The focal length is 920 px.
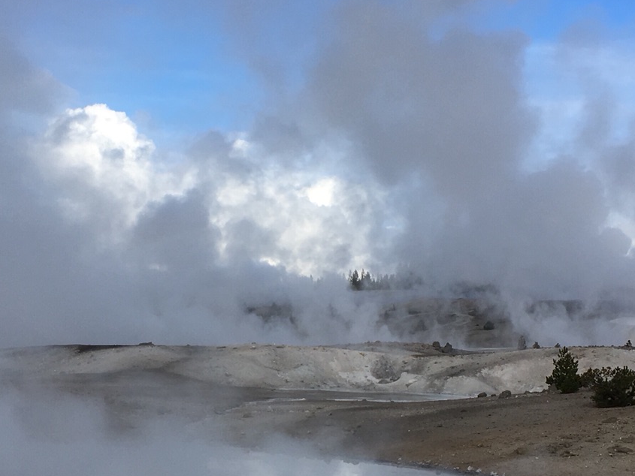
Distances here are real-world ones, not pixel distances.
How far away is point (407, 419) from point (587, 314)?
36.6 metres

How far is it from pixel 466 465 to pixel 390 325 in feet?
145

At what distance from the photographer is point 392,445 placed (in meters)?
22.6

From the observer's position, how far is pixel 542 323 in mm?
59480

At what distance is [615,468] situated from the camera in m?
18.0

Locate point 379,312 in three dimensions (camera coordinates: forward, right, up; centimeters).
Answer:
(6538, 436, -544)

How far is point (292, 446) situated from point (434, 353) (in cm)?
2965

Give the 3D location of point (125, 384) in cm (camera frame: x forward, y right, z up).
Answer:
(3989, -853, -654)

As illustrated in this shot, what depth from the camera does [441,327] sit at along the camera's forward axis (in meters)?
64.1

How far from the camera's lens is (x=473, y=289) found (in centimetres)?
6530

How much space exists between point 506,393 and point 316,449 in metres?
8.91

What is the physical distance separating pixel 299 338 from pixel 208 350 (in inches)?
532

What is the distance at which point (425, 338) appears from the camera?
6323cm

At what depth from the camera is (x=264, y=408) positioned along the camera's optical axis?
3051 centimetres

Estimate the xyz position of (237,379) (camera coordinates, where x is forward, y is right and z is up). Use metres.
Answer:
(44.00, -3.87, -6.93)

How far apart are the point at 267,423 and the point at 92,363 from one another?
23202 millimetres

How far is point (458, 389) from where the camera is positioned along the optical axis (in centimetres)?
4262

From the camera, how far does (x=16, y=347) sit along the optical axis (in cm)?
5314
